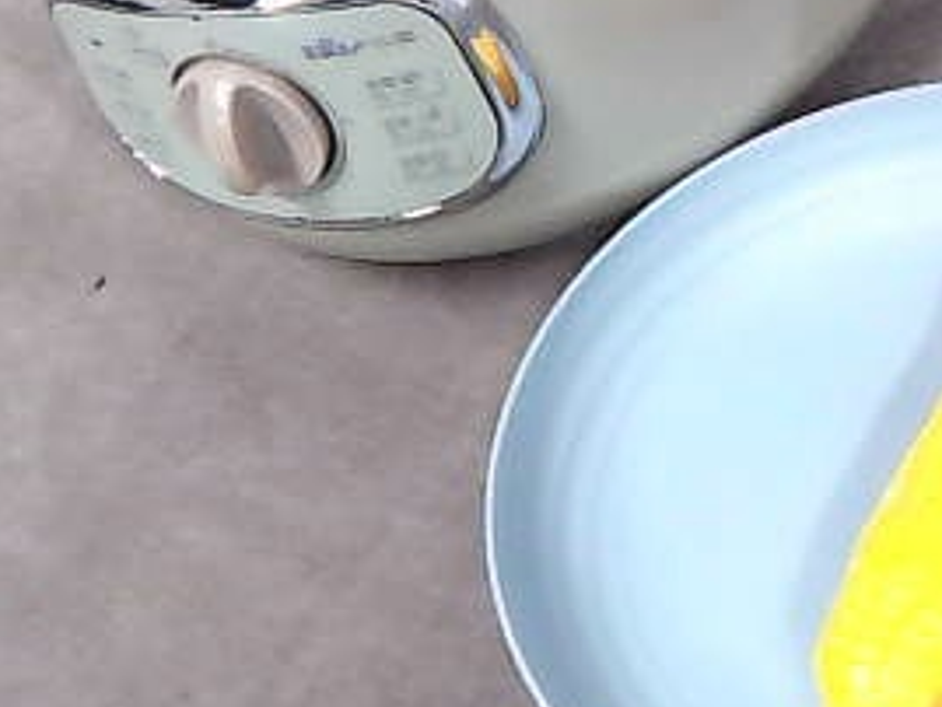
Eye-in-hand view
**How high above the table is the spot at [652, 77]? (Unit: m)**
approximately 0.059 meters

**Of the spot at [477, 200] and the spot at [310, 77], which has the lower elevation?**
the spot at [477, 200]

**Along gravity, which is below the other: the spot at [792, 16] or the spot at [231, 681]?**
the spot at [231, 681]

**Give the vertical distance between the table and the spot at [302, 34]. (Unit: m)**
approximately 0.107 meters

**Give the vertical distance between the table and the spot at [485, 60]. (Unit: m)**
approximately 0.089 meters

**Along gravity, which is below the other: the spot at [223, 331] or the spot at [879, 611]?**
the spot at [223, 331]

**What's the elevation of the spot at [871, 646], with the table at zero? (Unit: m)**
approximately 0.034 meters

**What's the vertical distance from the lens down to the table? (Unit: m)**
approximately 0.330 meters

